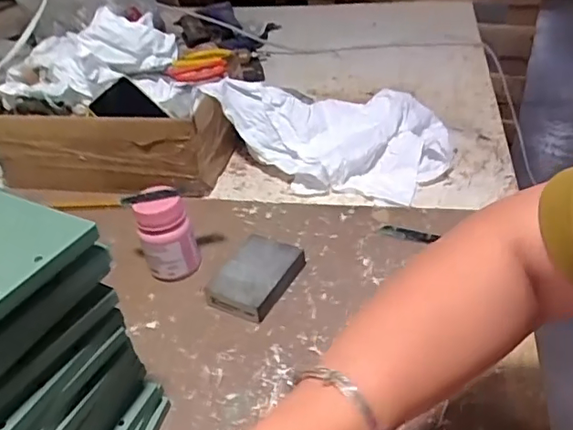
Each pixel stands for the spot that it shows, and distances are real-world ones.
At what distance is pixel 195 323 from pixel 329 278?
15.5cm

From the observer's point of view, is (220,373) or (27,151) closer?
(220,373)

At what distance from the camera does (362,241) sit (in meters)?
0.656

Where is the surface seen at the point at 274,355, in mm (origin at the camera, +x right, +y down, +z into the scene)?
(-12, 139, 540)

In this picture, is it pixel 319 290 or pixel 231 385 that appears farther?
pixel 319 290

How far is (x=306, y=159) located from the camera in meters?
0.806

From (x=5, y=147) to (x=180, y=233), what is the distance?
0.367 m

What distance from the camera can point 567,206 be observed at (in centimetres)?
27.9

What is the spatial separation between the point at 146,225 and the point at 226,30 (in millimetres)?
753

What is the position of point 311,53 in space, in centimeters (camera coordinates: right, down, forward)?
(5.4, -34.3, 115.8)

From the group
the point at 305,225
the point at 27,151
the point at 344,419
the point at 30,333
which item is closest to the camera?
the point at 344,419

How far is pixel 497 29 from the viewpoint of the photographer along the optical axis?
1.175 meters

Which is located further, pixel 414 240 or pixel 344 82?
pixel 344 82

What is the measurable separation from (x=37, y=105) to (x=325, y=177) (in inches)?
16.49

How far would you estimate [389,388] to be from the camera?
0.904ft

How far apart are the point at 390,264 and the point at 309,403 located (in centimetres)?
37.1

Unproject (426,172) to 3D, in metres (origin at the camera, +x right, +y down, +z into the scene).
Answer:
(0.203, -0.062, 0.776)

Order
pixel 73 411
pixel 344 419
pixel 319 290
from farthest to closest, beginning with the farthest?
pixel 319 290, pixel 73 411, pixel 344 419

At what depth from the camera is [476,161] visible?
0.787 metres

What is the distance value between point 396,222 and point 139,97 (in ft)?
1.496

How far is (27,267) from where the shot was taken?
1.126ft

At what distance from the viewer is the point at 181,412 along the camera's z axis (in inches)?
19.84

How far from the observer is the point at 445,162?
76.0 centimetres
